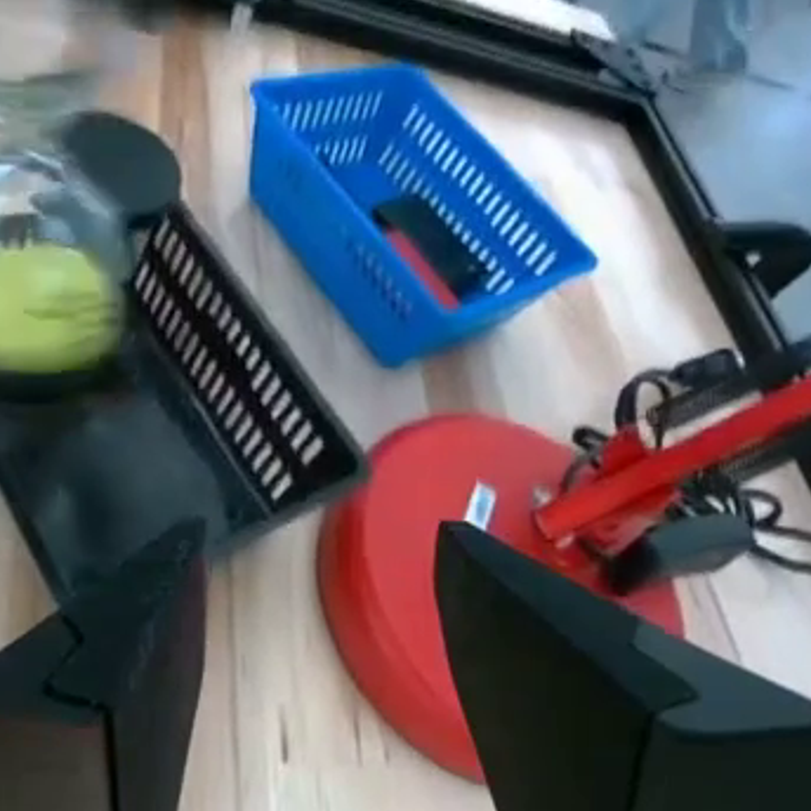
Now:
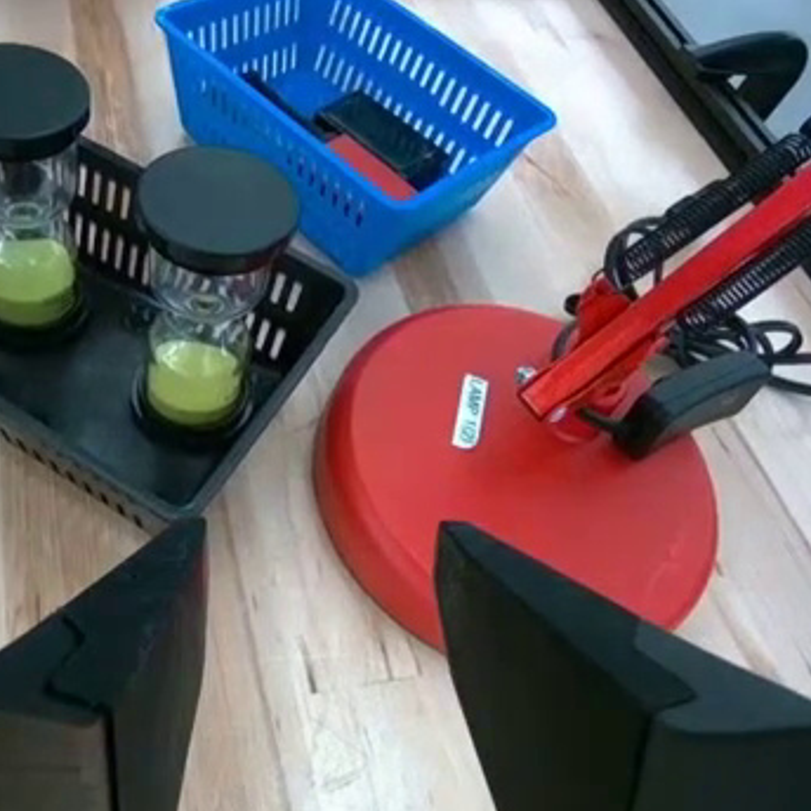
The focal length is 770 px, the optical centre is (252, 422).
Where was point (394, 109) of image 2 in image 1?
[446, 218]
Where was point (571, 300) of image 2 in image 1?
[580, 432]
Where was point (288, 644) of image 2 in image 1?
[268, 710]
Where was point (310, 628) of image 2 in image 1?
[291, 697]
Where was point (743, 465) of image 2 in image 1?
[712, 622]
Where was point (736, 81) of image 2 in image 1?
[753, 260]
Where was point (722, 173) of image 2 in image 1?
[729, 342]
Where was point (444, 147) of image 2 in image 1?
[486, 263]
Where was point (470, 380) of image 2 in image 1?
[480, 488]
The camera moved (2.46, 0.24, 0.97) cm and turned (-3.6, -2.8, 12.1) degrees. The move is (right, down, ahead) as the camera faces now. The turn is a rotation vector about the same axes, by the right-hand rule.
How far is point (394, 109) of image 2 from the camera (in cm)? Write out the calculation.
Same point in image 1: (446, 218)
Lens distortion: small
Corrected for the turn = (446, 218) rotated by (3.6, 2.8, -12.1) degrees = (437, 121)
Shift in x = 437 - 394 = 43 px
Pixels from centre = 437 - 252 = 185 px
Depth = (focal length × move right - pixels from centre × move ahead) / shift = (770 × 2.46 - 185 × 0.97) / 43 = (1894.2 - 179.45) / 43 = 1714.75 / 43 = 39.9 cm
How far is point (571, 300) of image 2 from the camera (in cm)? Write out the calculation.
Same point in image 1: (580, 432)
Lens distortion: small
Corrected for the turn = (580, 432) rotated by (3.6, 2.8, -12.1) degrees = (616, 309)
Shift in x = 616 - 571 = 45 px
Pixels from centre = 616 - 252 = 364 px
Depth = (focal length × move right - pixels from centre × move ahead) / shift = (770 × 2.46 - 364 × 0.97) / 45 = (1894.2 - 353.08) / 45 = 1541.12 / 45 = 34.2 cm
